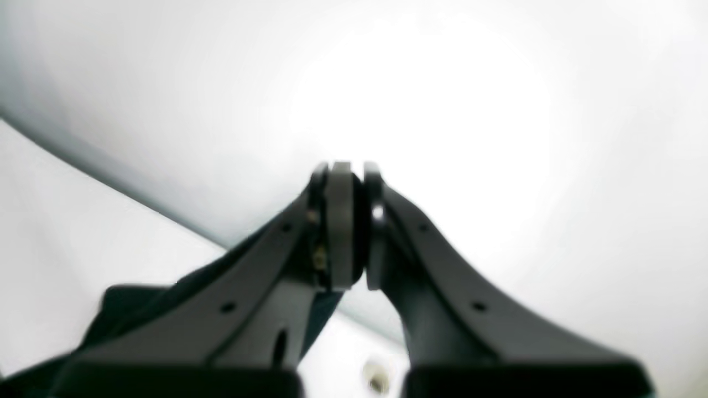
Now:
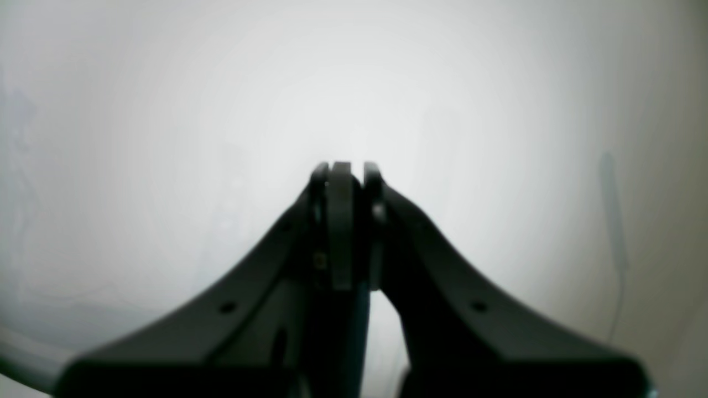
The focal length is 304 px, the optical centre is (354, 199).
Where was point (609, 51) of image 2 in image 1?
out of view
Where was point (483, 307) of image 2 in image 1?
on the gripper
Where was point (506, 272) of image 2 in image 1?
[672, 273]
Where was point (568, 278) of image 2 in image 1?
out of view
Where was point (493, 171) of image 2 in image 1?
out of view
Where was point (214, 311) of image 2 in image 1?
on the gripper
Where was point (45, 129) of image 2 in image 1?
out of view
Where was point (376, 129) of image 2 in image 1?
[612, 46]
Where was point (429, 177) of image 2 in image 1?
[644, 127]
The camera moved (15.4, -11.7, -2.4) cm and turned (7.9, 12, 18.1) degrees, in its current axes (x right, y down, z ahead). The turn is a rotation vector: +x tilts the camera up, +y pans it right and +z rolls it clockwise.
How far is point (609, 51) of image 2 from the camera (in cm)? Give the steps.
Same point in image 1: out of view, so can't triangulate
Estimated depth ~ 55.0 cm
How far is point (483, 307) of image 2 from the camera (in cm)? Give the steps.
Same point in image 1: it moves with the camera, so can't triangulate
Estimated depth ~ 5.9 cm
